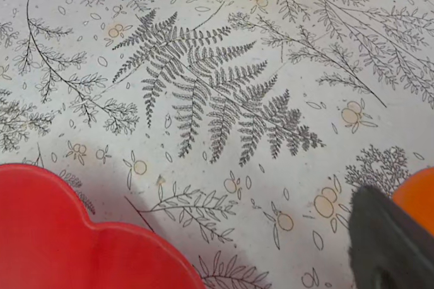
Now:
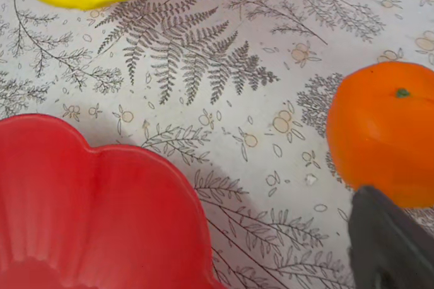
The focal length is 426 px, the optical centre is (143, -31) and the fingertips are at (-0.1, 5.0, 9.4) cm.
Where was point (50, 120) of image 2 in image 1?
[47, 176]
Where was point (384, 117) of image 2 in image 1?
out of view
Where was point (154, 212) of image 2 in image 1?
out of view
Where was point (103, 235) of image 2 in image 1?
out of view
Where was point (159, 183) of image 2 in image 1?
[168, 281]
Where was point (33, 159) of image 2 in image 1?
[24, 222]
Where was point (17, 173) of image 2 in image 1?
[4, 235]
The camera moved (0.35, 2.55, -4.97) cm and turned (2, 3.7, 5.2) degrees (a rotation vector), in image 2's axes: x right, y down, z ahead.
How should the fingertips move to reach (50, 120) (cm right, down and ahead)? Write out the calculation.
Match in image 1: (47, 176)
Lens distortion: small
Corrected for the turn = (47, 176) rotated by (-2, -3.7, -5.2) degrees = (36, 208)
Shift in y = 208 - 120 = 88 px
Pixels from centre = 208 - (-31) = 239 px
Depth = (focal length * move down - pixels from centre * move ahead) / shift = (426 * 2.55 - 239 * (-4.97)) / 88 = (1086.3 - (-1187.83)) / 88 = 2274.13 / 88 = 25.8 cm
Right of the camera ≈ -5.7 cm
Down from the camera ≈ 8.6 cm
From the fingertips = (right, down, depth) - fingertips = (-5.7, 8.6, 25.8) - (-0.1, 5.0, 9.4) = (-5.6, 3.6, 16.4) cm
Would the fingertips close on that exact spot? no
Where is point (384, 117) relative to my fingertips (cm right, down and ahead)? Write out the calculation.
Match in image 1: out of view, so can't triangulate
Depth by eye ≈ 22.5 cm
Right of the camera ≈ 12.7 cm
Down from the camera ≈ 7.4 cm
From the fingertips = (right, down, depth) - fingertips = (12.7, 7.4, 22.5) - (-0.1, 5.0, 9.4) = (12.8, 2.4, 13.1) cm
Would the fingertips close on that exact spot? no
